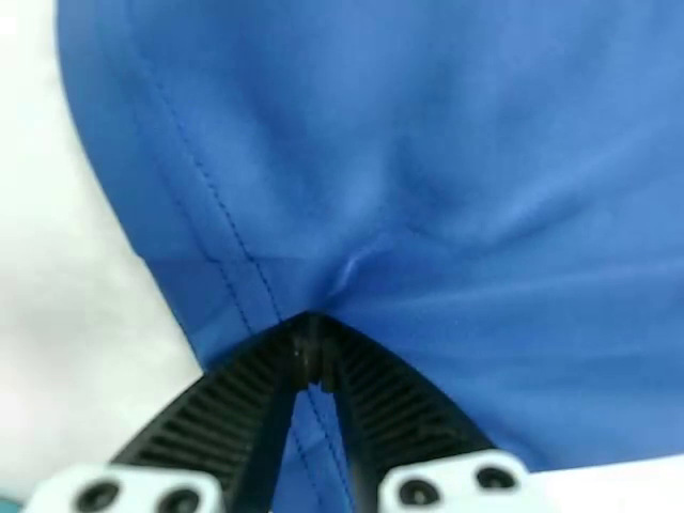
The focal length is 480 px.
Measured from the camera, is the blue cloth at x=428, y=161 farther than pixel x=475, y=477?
yes
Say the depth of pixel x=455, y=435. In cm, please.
8.5 cm
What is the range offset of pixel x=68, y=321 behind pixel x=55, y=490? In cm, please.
4.8 cm
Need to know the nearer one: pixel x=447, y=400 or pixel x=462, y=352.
pixel x=447, y=400
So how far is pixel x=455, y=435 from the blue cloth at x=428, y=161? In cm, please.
5.6 cm
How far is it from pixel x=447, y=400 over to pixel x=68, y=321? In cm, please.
9.1 cm
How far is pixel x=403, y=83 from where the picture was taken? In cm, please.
10.1 cm
